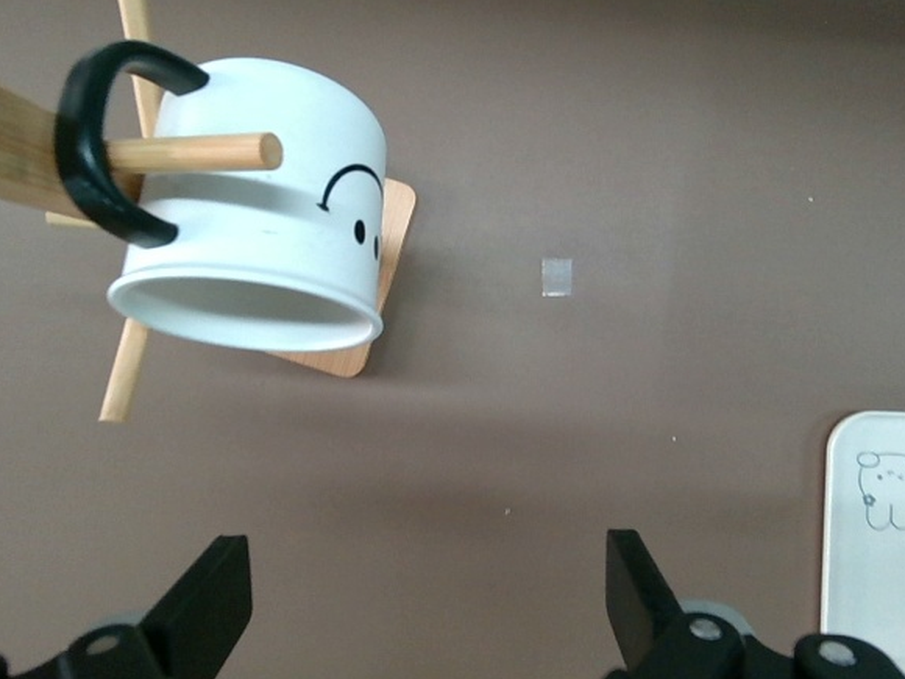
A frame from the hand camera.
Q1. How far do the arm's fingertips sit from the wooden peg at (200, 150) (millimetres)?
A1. About 122 mm straight-line.

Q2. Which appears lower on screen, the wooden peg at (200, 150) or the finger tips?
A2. The finger tips are lower in the image.

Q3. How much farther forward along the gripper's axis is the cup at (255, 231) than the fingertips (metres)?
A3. That'd be 0.030 m.

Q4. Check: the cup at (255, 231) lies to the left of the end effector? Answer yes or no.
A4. Yes.

